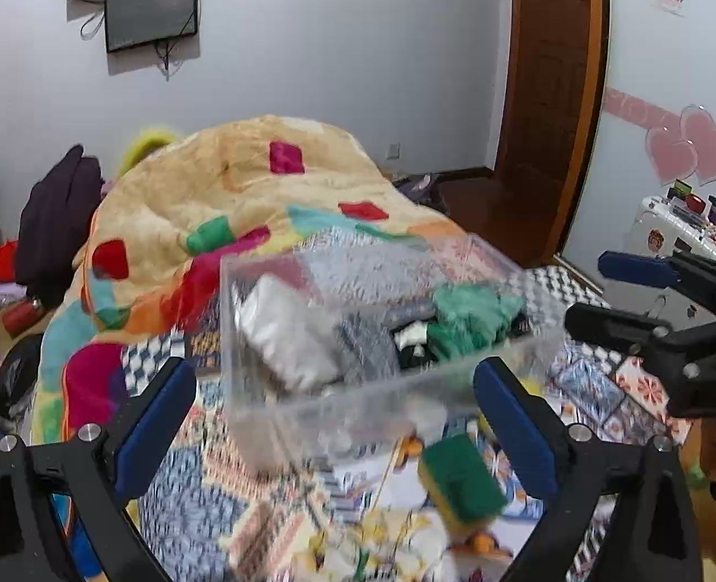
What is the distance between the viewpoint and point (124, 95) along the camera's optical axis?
39.47 inches

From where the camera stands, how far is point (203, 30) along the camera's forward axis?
1.003 meters

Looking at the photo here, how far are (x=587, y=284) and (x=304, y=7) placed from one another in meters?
1.731

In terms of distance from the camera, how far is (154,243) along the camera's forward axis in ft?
1.861

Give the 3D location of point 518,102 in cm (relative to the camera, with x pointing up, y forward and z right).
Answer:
(118.5, 178.9, 107.0)

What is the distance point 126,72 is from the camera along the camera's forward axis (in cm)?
94.5

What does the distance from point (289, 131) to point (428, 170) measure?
4.877 feet

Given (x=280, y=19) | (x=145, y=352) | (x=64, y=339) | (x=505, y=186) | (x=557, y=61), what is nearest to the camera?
(x=145, y=352)

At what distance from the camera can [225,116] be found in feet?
4.277

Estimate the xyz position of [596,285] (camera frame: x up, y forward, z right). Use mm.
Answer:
(1, 1182, 1006)

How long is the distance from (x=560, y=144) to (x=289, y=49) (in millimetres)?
1587

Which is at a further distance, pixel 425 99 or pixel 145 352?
pixel 425 99

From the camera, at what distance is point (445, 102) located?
180.0 centimetres

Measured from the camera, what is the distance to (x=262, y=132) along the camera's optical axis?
0.731m

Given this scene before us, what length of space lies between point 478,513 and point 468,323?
14.0 cm

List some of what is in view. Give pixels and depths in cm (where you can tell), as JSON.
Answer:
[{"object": "green-and-yellow sponge", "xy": [459, 477], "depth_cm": 17.3}, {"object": "clear bin", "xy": [390, 394]}, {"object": "green cloth", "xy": [468, 319], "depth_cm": 25.1}, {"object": "door", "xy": [551, 71], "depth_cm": 146.6}, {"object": "white bag", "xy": [279, 333], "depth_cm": 21.9}]

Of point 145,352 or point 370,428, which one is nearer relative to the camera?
point 370,428

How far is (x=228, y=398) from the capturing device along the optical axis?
155 mm
